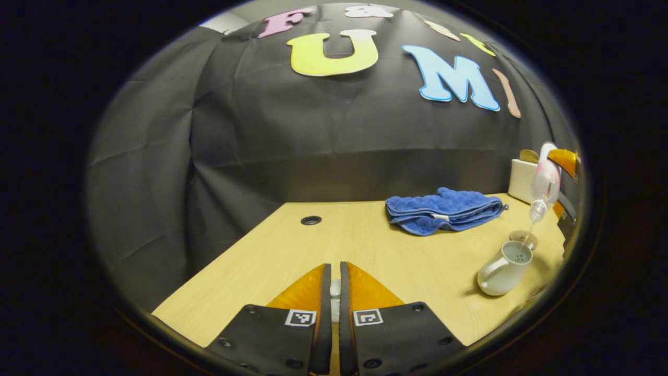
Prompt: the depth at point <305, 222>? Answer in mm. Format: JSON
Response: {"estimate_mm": 443}

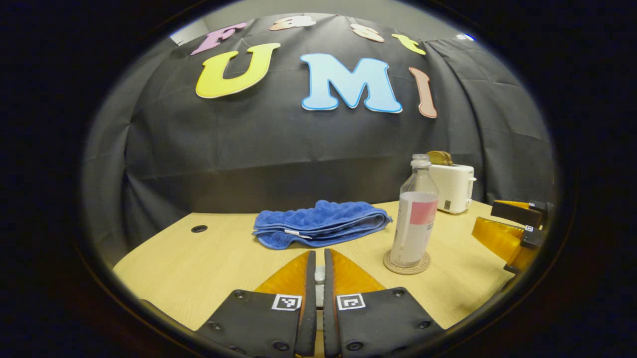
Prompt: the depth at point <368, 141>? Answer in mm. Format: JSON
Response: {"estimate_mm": 516}

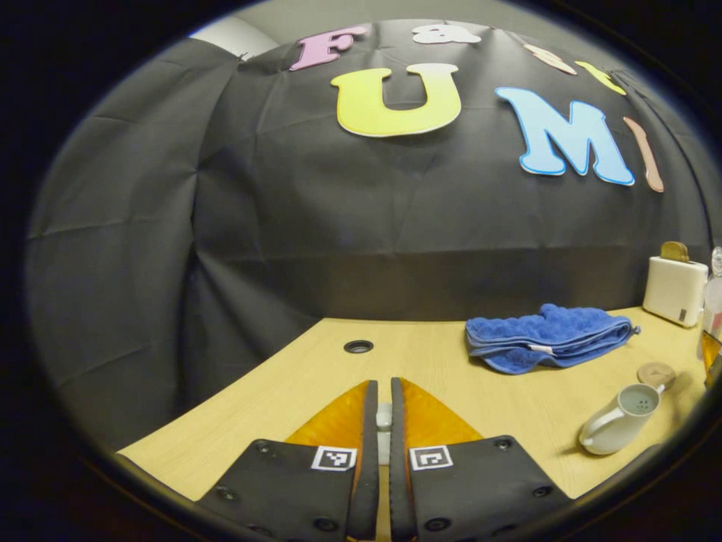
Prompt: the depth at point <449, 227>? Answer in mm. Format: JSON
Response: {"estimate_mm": 480}

